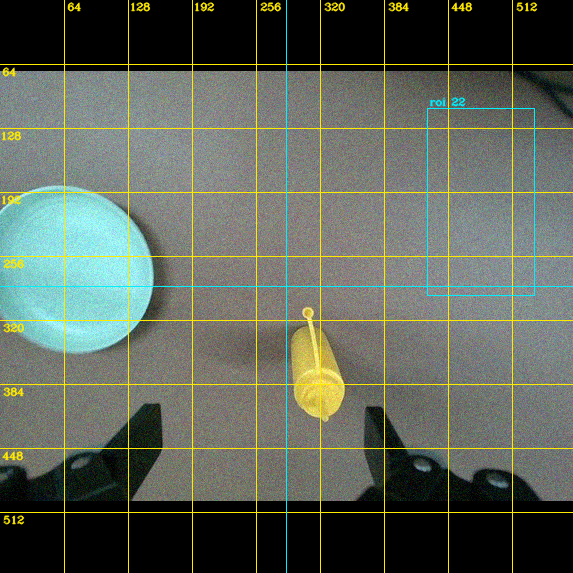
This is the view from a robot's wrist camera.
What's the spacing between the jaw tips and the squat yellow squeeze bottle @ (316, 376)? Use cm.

approximately 15.9 centimeters

